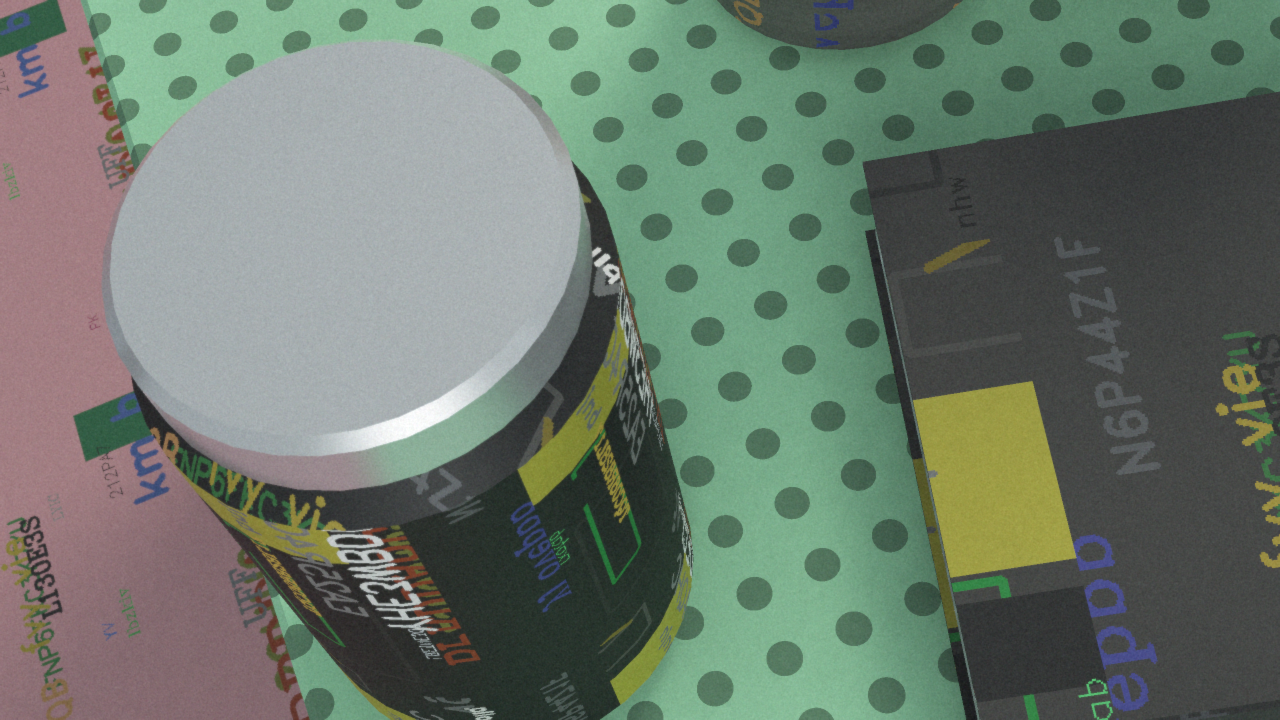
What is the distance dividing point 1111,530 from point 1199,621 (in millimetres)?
22

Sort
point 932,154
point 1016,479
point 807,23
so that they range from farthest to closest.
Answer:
point 807,23
point 932,154
point 1016,479

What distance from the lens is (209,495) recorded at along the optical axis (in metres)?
0.27

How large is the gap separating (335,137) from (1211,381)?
173 millimetres

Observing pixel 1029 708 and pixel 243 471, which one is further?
pixel 1029 708

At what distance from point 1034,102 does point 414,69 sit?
0.19m

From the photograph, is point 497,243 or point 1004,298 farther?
point 1004,298

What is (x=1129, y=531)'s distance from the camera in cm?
33.2

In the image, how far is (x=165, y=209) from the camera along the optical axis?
0.26 meters

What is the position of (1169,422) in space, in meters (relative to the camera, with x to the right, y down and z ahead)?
(0.097, 0.011, 0.341)

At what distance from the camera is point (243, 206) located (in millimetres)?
262

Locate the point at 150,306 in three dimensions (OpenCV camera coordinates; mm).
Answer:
(-67, -7, 256)

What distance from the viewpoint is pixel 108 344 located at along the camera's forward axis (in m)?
1.30

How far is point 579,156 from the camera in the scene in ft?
1.38

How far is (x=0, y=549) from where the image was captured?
1.24m

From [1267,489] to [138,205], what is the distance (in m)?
0.20

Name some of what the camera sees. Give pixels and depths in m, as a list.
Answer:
- jar (408, 379): 0.245 m

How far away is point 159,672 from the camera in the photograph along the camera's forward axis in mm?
1179
